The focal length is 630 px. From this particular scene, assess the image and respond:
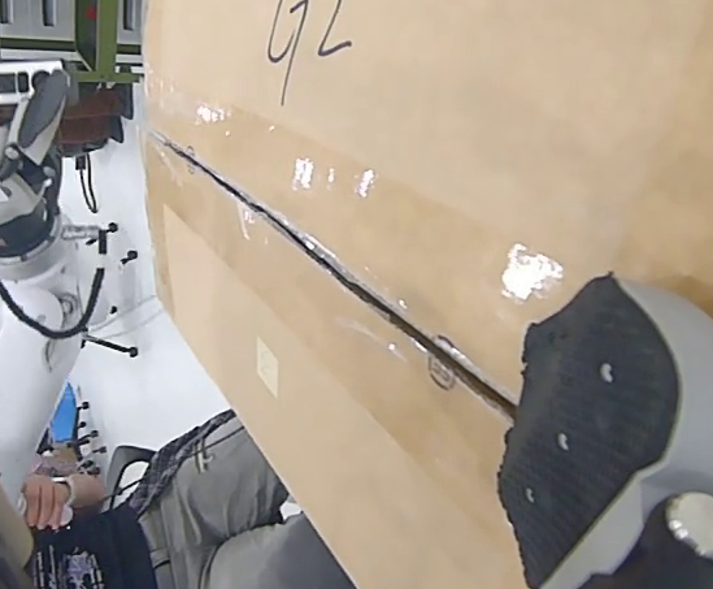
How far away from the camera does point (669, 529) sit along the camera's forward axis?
0.072 metres

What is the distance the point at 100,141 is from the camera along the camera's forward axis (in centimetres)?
319.4

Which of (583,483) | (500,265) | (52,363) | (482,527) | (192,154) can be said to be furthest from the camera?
(52,363)

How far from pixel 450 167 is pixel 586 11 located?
0.044 metres

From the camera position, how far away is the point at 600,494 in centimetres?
8.0

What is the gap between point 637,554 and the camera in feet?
0.236

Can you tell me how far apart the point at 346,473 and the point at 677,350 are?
6.20 inches

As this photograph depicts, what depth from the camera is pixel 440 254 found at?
0.497ft

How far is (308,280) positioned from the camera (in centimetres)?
21.7

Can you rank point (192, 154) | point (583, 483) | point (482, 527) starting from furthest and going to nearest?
point (192, 154) → point (482, 527) → point (583, 483)

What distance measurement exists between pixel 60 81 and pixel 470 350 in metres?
0.333

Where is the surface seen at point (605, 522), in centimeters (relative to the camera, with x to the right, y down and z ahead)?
(2.9, 2.7, 7.8)

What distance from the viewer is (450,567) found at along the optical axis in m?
0.175

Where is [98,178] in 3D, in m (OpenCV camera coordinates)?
(-1.610, -0.720, 3.670)

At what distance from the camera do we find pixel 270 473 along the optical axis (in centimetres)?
106.0

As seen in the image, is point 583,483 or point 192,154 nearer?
point 583,483

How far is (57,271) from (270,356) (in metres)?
0.290

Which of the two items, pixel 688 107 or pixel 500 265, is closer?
pixel 688 107

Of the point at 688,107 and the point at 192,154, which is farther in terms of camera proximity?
the point at 192,154

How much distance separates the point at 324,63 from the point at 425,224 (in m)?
0.065

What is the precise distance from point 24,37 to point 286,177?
6.249 feet

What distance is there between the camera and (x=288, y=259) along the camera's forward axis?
0.744ft

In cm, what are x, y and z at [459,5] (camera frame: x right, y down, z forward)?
(2.2, -6.3, 13.4)
